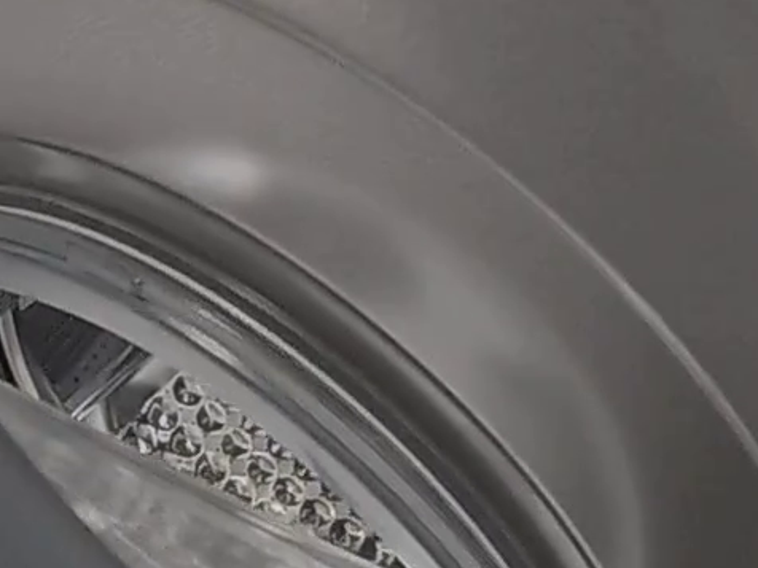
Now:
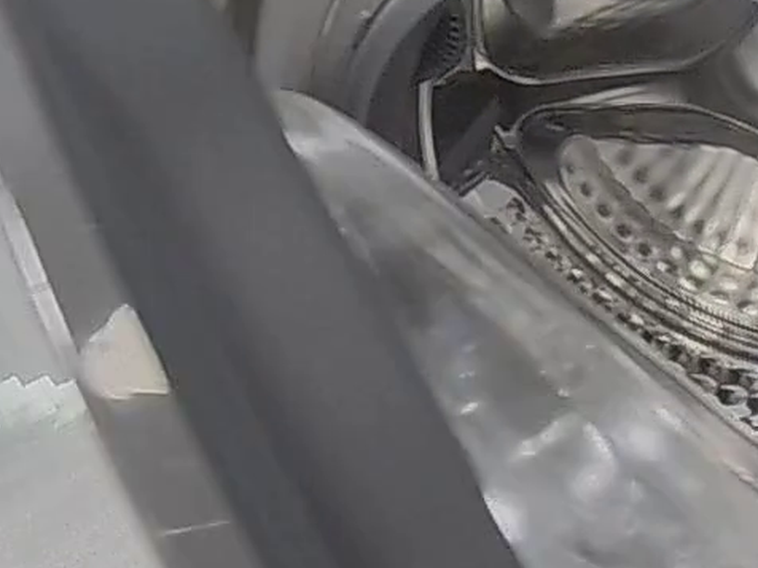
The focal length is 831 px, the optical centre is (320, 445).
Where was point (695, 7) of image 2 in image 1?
hidden
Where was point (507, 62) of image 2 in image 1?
hidden
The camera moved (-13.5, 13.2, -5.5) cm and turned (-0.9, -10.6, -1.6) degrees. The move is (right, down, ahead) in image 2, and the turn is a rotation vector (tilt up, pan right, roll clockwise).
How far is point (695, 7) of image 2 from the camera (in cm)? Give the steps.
Match in image 1: hidden, so can't triangulate
Depth: about 51.4 cm
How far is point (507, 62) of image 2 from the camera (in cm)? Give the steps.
Match in image 1: hidden, so can't triangulate
Depth: about 64.8 cm
